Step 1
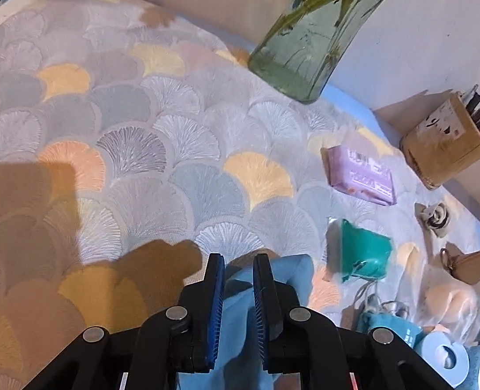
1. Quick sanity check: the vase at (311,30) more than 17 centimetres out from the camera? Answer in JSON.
{"answer": true}
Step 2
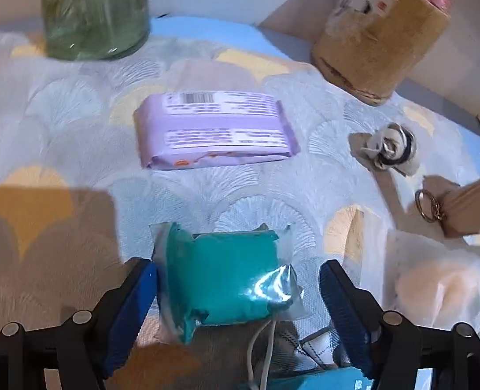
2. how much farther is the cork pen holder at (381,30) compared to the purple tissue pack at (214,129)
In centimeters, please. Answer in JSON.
{"answer_cm": 2.3}
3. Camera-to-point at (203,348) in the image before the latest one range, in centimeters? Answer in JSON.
{"answer_cm": 7.0}
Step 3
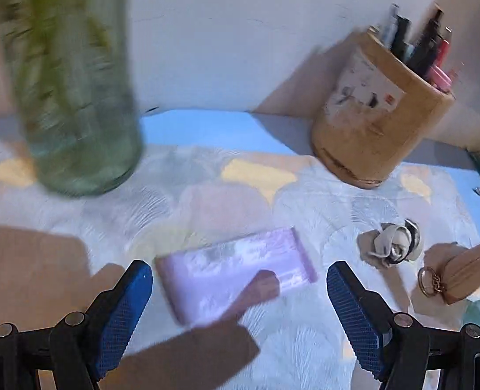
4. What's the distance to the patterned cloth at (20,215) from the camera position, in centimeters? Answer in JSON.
{"answer_cm": 13.6}
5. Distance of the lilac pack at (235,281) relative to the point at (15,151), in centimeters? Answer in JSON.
{"answer_cm": 19.9}
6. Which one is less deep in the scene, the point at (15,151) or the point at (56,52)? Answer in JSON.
{"answer": "point at (56,52)"}
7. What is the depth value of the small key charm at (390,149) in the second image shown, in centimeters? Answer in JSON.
{"answer_cm": 16.1}
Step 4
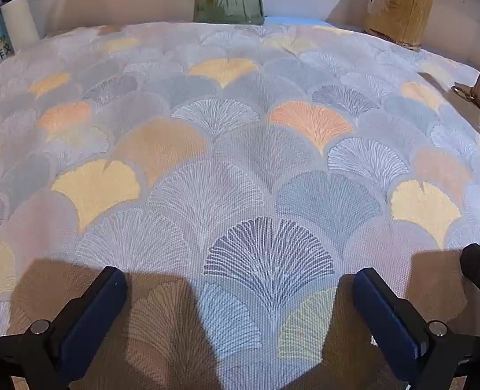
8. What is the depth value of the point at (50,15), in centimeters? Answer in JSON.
{"answer_cm": 29.2}
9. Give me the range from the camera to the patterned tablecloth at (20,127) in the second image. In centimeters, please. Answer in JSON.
{"answer_cm": 12.2}
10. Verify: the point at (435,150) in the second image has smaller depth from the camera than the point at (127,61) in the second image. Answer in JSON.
{"answer": false}
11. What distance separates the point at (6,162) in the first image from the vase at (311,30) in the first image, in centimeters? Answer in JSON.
{"answer_cm": 28.5}
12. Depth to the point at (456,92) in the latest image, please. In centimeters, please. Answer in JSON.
{"answer_cm": 22.0}
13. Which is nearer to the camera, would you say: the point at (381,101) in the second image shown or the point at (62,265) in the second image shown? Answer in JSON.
{"answer": "point at (62,265) in the second image shown"}
